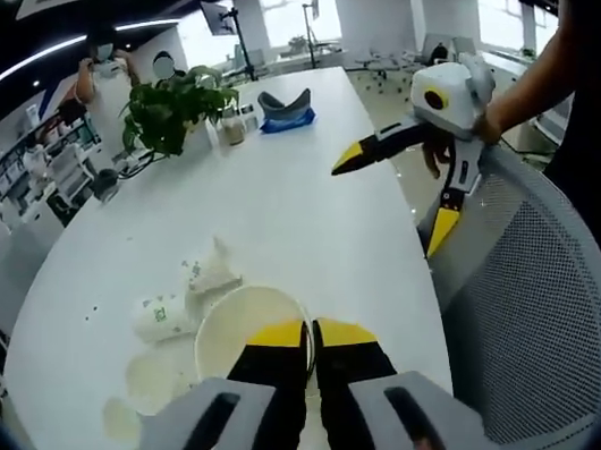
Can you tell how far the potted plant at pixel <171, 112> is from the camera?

The potted plant at pixel <171, 112> appears at a camera distance of 53.5 cm.

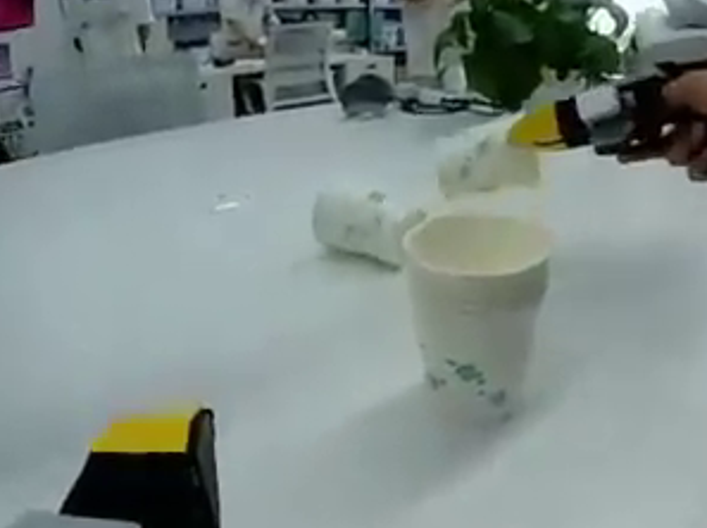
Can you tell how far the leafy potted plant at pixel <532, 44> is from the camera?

The leafy potted plant at pixel <532, 44> appears at a camera distance of 74.7 cm.

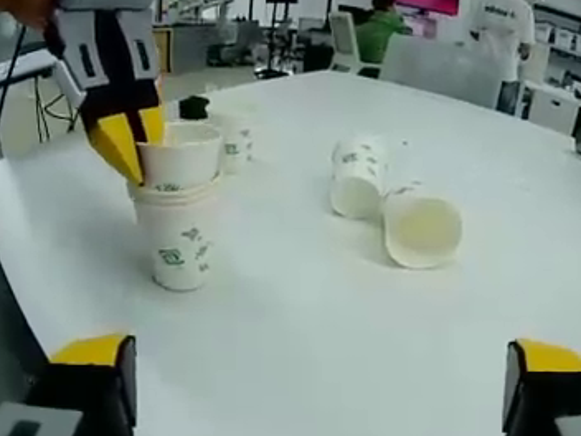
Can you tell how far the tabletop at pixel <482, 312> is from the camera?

The tabletop at pixel <482, 312> appears at a camera distance of 25.5 cm.

